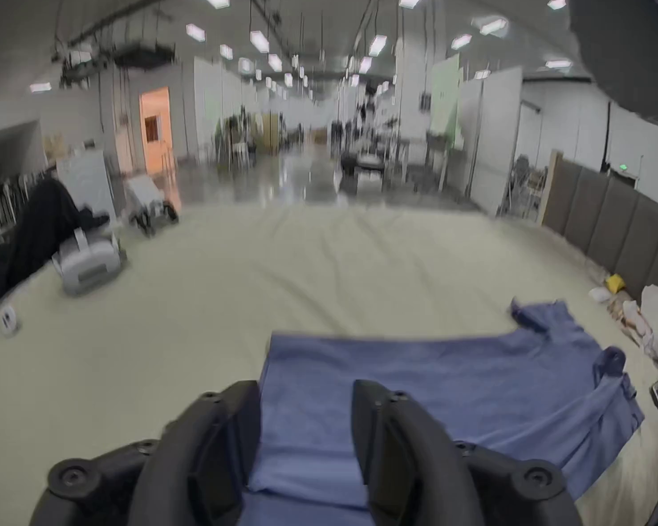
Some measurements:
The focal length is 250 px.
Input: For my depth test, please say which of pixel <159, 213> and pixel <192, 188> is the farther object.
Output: Pixel <192, 188>.
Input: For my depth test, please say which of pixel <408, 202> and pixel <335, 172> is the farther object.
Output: Pixel <335, 172>.
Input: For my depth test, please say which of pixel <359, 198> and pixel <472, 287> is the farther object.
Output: Pixel <359, 198>.
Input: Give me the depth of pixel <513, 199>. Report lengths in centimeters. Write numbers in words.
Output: Three hundred forty-four centimetres.
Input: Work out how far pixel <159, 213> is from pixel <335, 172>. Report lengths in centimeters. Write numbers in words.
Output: Three hundred ninety-two centimetres.
